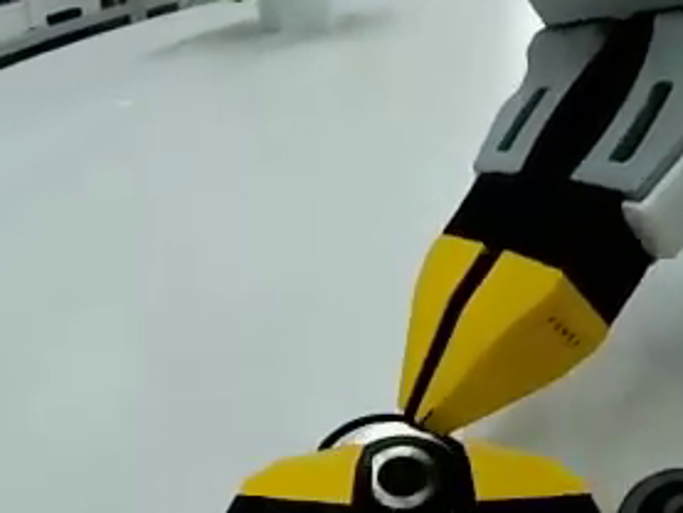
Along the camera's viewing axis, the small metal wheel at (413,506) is twelve centimetres out.
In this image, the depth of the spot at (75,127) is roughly forty-seven centimetres.
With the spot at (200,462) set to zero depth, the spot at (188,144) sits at twenty-three centimetres.
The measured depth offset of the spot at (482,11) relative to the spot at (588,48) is eighty centimetres.
